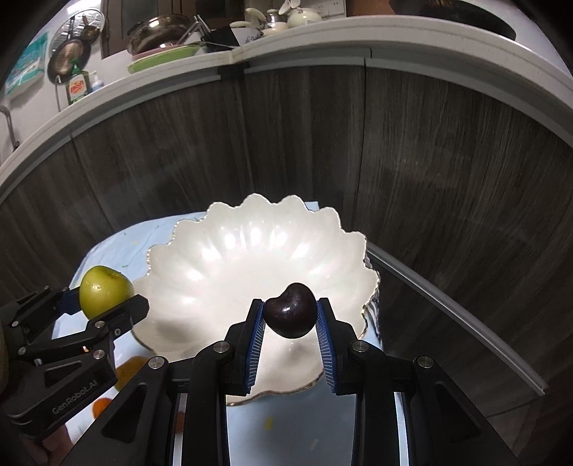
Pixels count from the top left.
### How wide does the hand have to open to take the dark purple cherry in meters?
0.028 m

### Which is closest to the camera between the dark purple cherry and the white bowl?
The dark purple cherry

